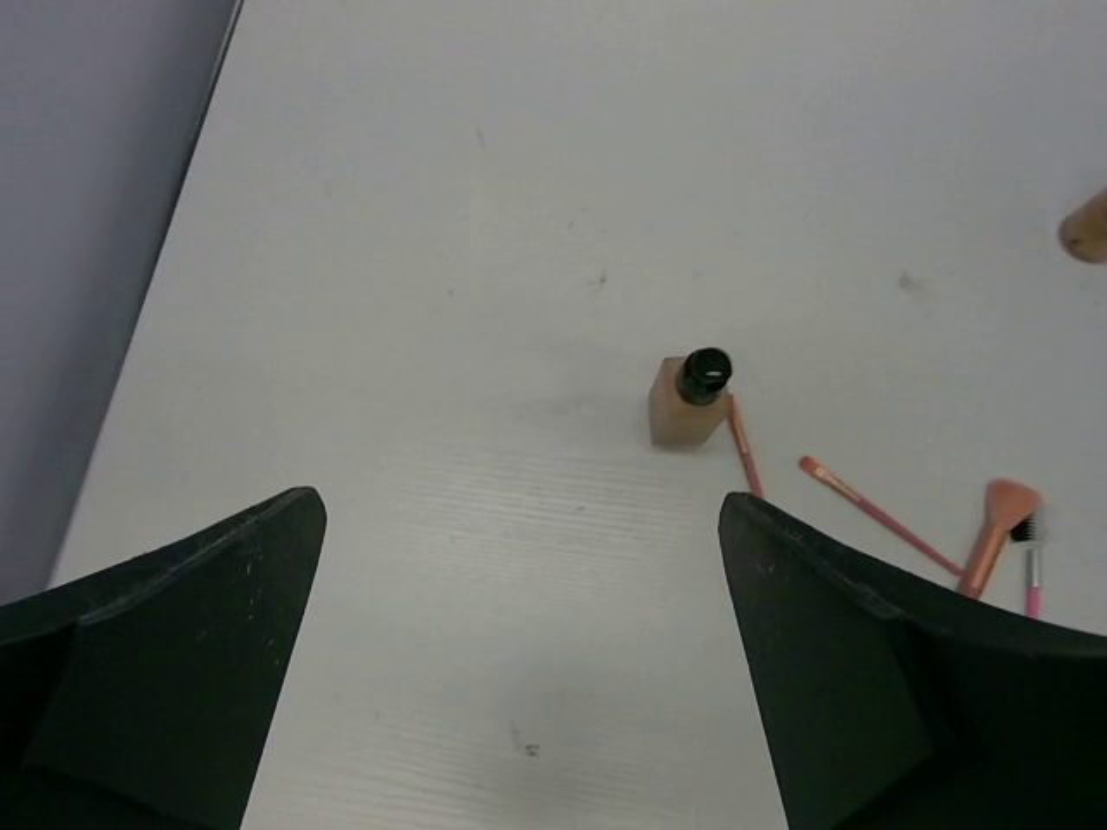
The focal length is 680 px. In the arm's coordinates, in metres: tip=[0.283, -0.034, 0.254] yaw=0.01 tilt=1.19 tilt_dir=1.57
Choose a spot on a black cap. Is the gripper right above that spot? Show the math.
Black cap: at (704, 370)
Going straight down, the gripper lands at: (533, 584)
Error right in the image ~ 0.078 m
Error up in the image ~ 0.087 m
Image right, in the arm's axes = (cos(yaw), sin(yaw)) = (cos(0.01), sin(0.01)) = (1.000, 0.010)
Image up, in the arm's axes = (-sin(yaw), cos(yaw)) = (-0.010, 1.000)
Move = error right * image right + error up * image up = 0.078 * (1.000, 0.010) + 0.087 * (-0.010, 1.000) = (0.077, 0.088) m
Target = tip + move = (0.283, -0.034) + (0.077, 0.088) = (0.360, 0.054) m
Distance to move = sqrt(0.077**2 + 0.088**2) = 0.117 m
Lined up (within 0.02 m)? 0.117 >= 0.02, so no
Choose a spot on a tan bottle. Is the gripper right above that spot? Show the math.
Tan bottle: at (689, 405)
Going straight down, the gripper lands at: (533, 584)
Error right in the image ~ 0.077 m
Error up in the image ~ 0.080 m
Image right, in the arm's axes = (cos(yaw), sin(yaw)) = (cos(0.01), sin(0.01)) = (1.000, 0.010)
Image up, in the arm's axes = (-sin(yaw), cos(yaw)) = (-0.010, 1.000)
Move = error right * image right + error up * image up = 0.077 * (1.000, 0.010) + 0.080 * (-0.010, 1.000) = (0.076, 0.081) m
Target = tip + move = (0.283, -0.034) + (0.076, 0.081) = (0.359, 0.047) m
Distance to move = sqrt(0.076**2 + 0.081**2) = 0.111 m
Lined up (within 0.02 m)? 0.111 >= 0.02, so no
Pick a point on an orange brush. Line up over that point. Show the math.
Orange brush: at (1009, 500)
Going straight down, the gripper lands at: (533, 584)
Error right in the image ~ 0.265 m
Error up in the image ~ 0.043 m
Image right, in the arm's axes = (cos(yaw), sin(yaw)) = (cos(0.01), sin(0.01)) = (1.000, 0.010)
Image up, in the arm's axes = (-sin(yaw), cos(yaw)) = (-0.010, 1.000)
Move = error right * image right + error up * image up = 0.265 * (1.000, 0.010) + 0.043 * (-0.010, 1.000) = (0.265, 0.046) m
Target = tip + move = (0.283, -0.034) + (0.265, 0.046) = (0.548, 0.012) m
Distance to move = sqrt(0.265**2 + 0.046**2) = 0.269 m
Lined up to begin with (within 0.02 m)? 0.269 >= 0.02, so no
